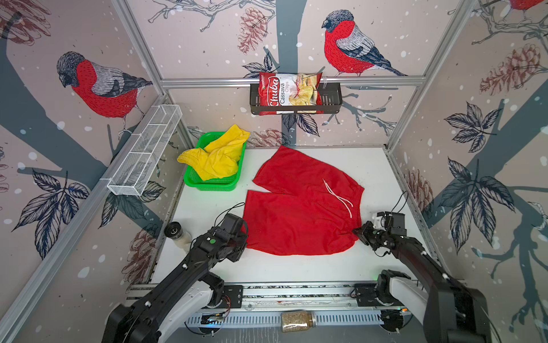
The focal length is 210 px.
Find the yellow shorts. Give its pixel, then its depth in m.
(219, 157), 1.061 m
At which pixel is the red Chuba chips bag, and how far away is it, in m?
(274, 89), 0.890 m
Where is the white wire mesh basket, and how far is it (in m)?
(164, 118), 0.931 m
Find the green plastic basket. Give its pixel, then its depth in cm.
(191, 179), 102.0 cm
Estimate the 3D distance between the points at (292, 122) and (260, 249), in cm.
68.2
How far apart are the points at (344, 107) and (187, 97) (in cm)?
79.5
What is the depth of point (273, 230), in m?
0.917
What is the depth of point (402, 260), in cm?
60.0
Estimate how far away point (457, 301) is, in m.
0.445
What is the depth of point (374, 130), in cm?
119.1
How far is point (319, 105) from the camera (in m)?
0.921
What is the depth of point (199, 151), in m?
1.053
